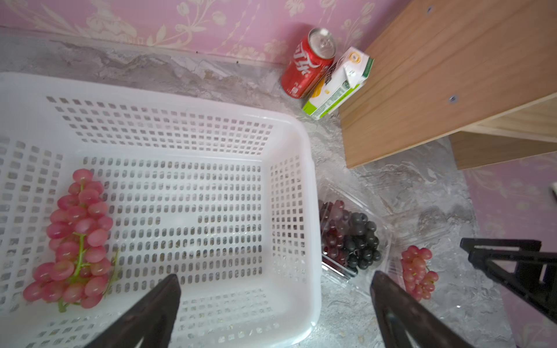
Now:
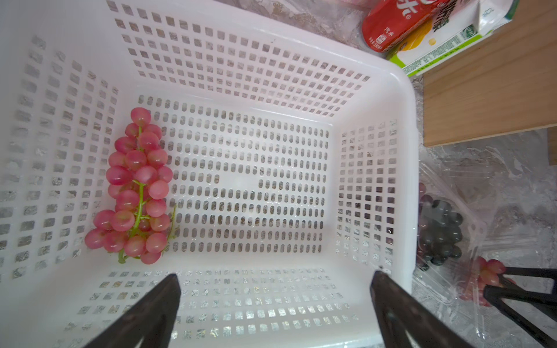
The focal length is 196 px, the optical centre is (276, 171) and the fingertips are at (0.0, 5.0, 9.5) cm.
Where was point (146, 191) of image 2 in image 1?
[86, 240]
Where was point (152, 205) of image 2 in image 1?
[91, 252]
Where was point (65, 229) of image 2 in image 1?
[3, 286]
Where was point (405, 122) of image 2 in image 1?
[304, 156]
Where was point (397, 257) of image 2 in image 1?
[308, 267]
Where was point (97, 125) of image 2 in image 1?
[40, 189]
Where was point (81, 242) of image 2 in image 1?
[20, 296]
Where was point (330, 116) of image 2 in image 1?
[258, 154]
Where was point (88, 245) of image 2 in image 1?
[27, 298]
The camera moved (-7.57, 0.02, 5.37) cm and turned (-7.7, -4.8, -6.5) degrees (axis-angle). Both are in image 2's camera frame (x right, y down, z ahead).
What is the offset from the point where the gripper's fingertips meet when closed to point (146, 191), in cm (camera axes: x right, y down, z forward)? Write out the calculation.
Match in image 1: (86, 240)
Lens distortion: small
With the camera's turn undone = (86, 240) rotated by (7.7, 4.8, 6.5) degrees = (116, 189)
Parallax in x = 116 - 146 = -30 px
Pixels from centre = 116 - 276 = -160 px
Depth = (focal length * move right - pixels from centre * move ahead) / parallax = (196 * (-7.57) - (-160) * 5.37) / (-30) = (-1483.72 - (-859.2)) / (-30) = -624.52 / (-30) = 20.8 cm
Right of the camera = (x - centre x) * depth / focal length = (146 - 276) * 20.8 / 196 = -13.8 cm
Down from the camera = (y - centre y) * depth / focal length = (191 - 171) * 20.8 / 196 = 2.1 cm
From the fingertips = (right, down, depth) - fingertips = (-13.8, 2.1, 20.8) - (0.0, 5.0, 9.5) = (-13.8, -2.9, 11.3) cm
Would closing now pinch that exact spot? no
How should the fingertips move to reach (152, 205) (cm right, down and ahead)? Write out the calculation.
Match in image 1: (91, 252)
Lens distortion: small
With the camera's turn undone = (91, 252) rotated by (7.7, 4.8, 6.5) degrees = (120, 200)
Parallax in x = 120 - 152 = -32 px
Pixels from centre = 120 - 276 = -156 px
Depth = (focal length * move right - pixels from centre * move ahead) / parallax = (196 * (-7.57) - (-156) * 5.37) / (-32) = (-1483.72 - (-837.72)) / (-32) = -646 / (-32) = 20.2 cm
Right of the camera ~ -12.9 cm
Down from the camera ~ 3.3 cm
From the fingertips = (right, down, depth) - fingertips = (-12.9, 3.3, 20.2) - (0.0, 5.0, 9.5) = (-12.9, -1.7, 10.7) cm
Would closing now pinch that exact spot? no
